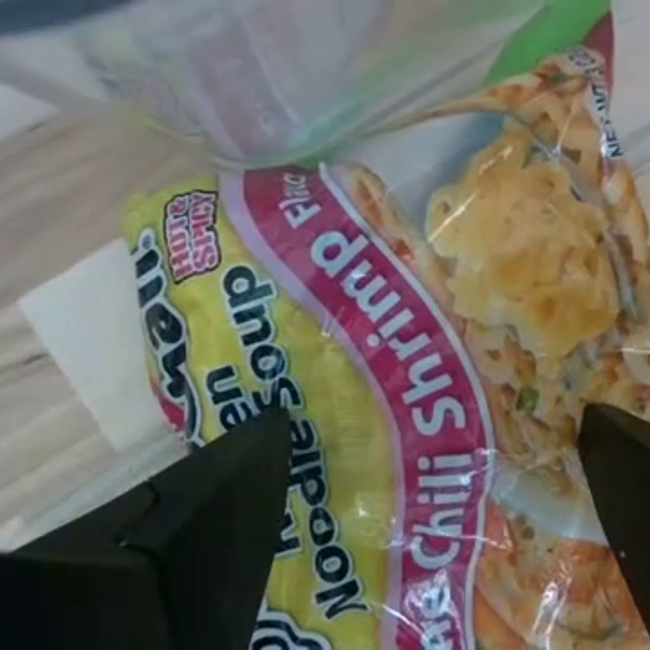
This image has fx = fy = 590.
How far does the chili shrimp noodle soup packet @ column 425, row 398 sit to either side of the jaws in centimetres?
0.4 cm to the left
